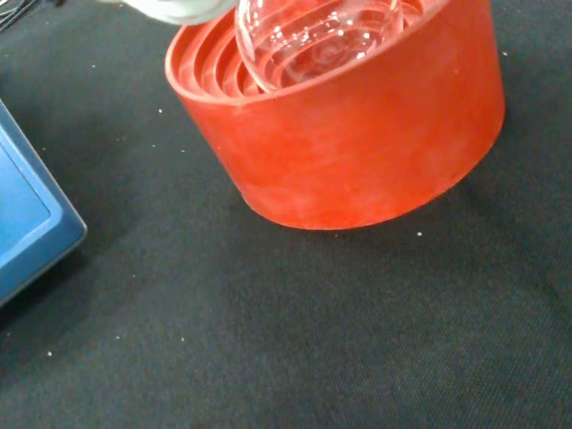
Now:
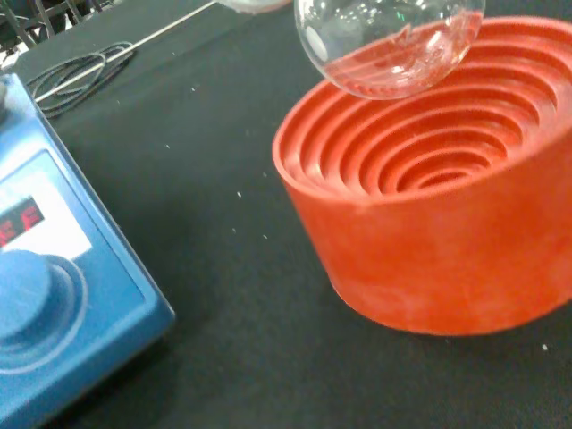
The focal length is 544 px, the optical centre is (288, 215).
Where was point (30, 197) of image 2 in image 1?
out of view
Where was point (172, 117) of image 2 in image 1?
[99, 36]
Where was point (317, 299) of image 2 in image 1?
[226, 207]
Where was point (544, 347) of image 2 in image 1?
[419, 233]
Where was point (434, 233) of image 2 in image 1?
[307, 129]
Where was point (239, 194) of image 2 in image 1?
[160, 111]
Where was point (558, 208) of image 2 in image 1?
[424, 100]
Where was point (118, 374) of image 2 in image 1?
[39, 288]
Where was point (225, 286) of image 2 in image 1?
[142, 200]
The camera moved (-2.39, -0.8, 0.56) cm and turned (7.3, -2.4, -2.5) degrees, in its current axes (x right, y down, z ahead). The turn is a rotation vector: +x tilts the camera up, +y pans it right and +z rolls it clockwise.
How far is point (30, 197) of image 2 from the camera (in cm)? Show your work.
Match in image 1: out of view, so can't triangulate
Depth ≈ 21.0 cm
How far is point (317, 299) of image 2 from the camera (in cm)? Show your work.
Match in image 1: (226, 207)
Lens distortion: small
Without the rotation = (226, 207) rotated by (-7.3, 2.4, 2.5) degrees = (248, 274)
Parallax in x = 248 - 317 = -69 px
Pixels from centre = 248 - 288 = -40 px
Depth = (focal length × move right - pixels from centre × move ahead) / parallax = (544 × (-2.39) - (-40) × 0.56) / (-69) = (-1300.16 - (-22.4)) / (-69) = -1277.76 / (-69) = 18.5 cm
